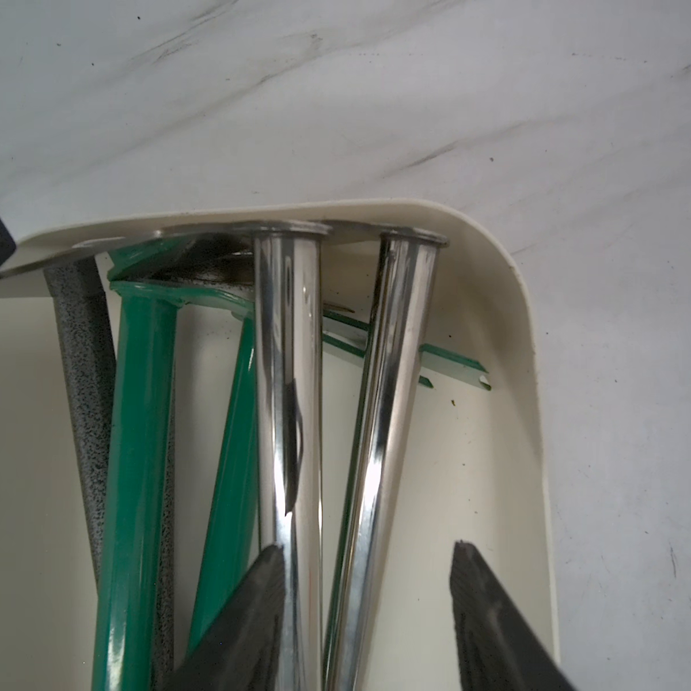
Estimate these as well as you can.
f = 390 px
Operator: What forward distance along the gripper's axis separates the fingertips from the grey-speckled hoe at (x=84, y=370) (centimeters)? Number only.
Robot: 9.9
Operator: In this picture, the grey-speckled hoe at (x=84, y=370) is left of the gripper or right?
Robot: left
